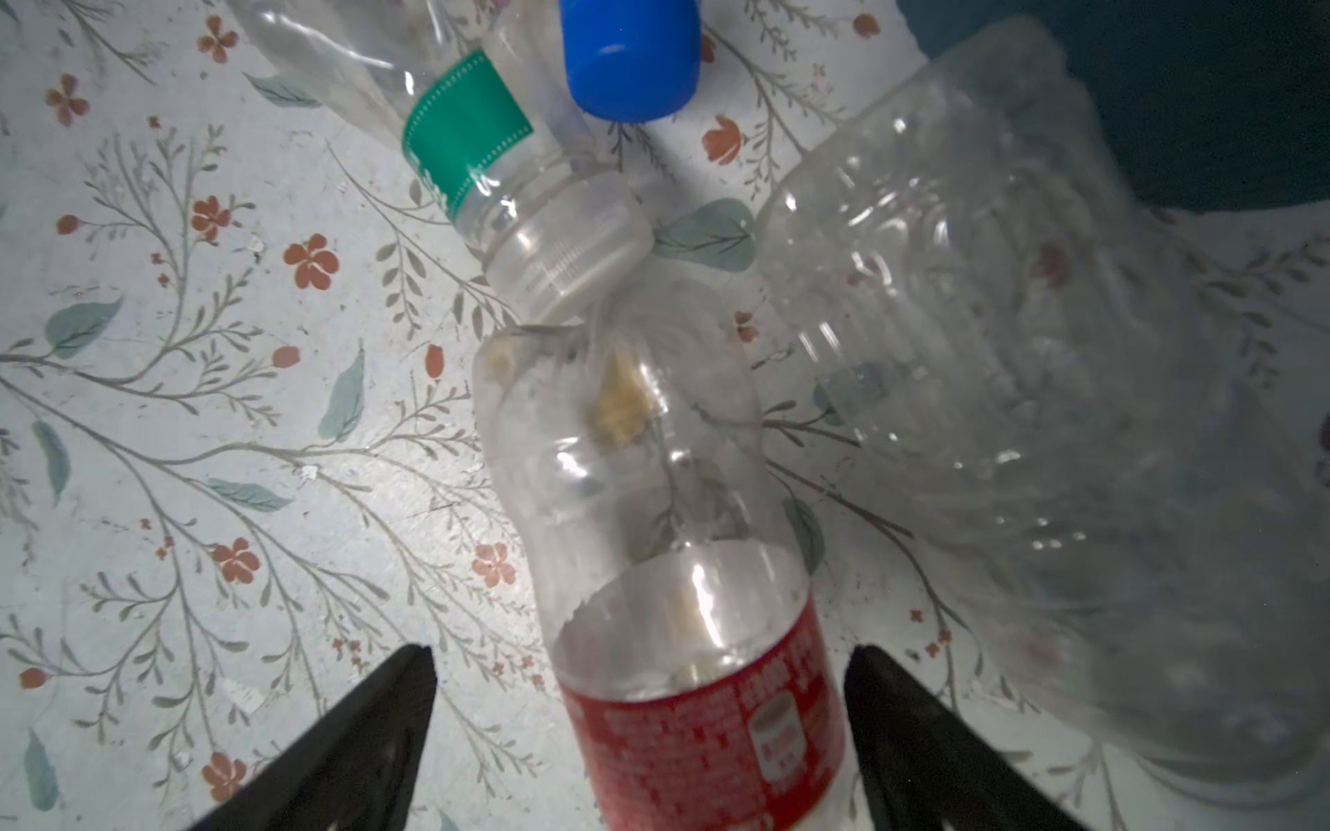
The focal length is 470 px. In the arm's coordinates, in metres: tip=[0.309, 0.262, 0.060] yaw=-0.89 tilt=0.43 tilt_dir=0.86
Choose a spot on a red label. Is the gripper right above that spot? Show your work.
Red label: at (717, 757)
Where the gripper would land: (635, 671)
Gap right in the image: about 0.016 m
Gap up in the image: about -0.008 m
Image right, in the arm's axes = (cos(yaw), sin(yaw)) = (cos(-0.89), sin(-0.89)) = (0.629, -0.777)
Image up, in the arm's axes = (-sin(yaw), cos(yaw)) = (0.777, 0.629)
Move = gap right * image right + gap up * image up = 0.016 * (0.629, -0.777) + (-0.008) * (0.777, 0.629) = (0.004, -0.017) m
Goal = tip + move = (0.309, 0.262) + (0.004, -0.017) = (0.313, 0.245) m
Distance to move = sqrt(0.004^2 + (-0.017)^2) = 0.017 m
Lined up (within 0.02 m)? 0.017 < 0.02, so yes
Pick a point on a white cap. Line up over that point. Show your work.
White cap: at (584, 240)
Where the gripper would land: (635, 671)
Gap right in the image: about -0.012 m
Gap up in the image: about 0.083 m
Image right, in the arm's axes = (cos(yaw), sin(yaw)) = (cos(-0.89), sin(-0.89)) = (0.629, -0.777)
Image up, in the arm's axes = (-sin(yaw), cos(yaw)) = (0.777, 0.629)
Move = gap right * image right + gap up * image up = -0.012 * (0.629, -0.777) + 0.083 * (0.777, 0.629) = (0.057, 0.062) m
Goal = tip + move = (0.309, 0.262) + (0.057, 0.062) = (0.366, 0.324) m
Distance to move = sqrt(0.057^2 + 0.062^2) = 0.084 m
Already lined up (within 0.02 m)? 0.084 >= 0.02, so no
